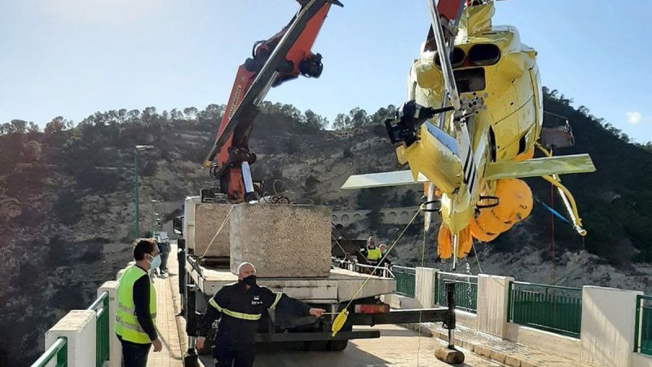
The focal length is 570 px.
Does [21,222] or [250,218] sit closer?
[250,218]

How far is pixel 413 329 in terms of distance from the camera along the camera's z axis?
1179 centimetres

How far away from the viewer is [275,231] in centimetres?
687

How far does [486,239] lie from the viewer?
42.7 feet

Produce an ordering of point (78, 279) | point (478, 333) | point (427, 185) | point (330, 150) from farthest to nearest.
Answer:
point (330, 150) → point (78, 279) → point (427, 185) → point (478, 333)

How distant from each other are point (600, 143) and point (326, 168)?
33.3 meters

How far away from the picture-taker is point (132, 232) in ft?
214

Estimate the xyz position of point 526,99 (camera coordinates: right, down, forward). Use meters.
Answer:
(4.08, -1.72, 11.73)

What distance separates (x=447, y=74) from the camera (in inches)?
325

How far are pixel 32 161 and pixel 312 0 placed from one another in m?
75.8

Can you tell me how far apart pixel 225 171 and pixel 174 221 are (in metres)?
3.93

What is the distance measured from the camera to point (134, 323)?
5215mm

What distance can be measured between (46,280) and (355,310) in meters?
59.1

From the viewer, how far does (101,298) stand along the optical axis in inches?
258

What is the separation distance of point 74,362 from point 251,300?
5.52 feet

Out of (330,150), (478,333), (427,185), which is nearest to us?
(478,333)

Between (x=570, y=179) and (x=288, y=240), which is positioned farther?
(x=570, y=179)

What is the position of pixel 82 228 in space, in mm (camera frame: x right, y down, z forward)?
(-28156, 5235, 66500)

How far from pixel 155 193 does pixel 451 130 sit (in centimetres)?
6696

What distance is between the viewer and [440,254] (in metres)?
12.8

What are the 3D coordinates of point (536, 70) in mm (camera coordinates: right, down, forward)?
(4377, -2345, 11938)

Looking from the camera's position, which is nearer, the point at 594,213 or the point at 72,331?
the point at 72,331

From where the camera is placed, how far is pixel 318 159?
75.8 metres
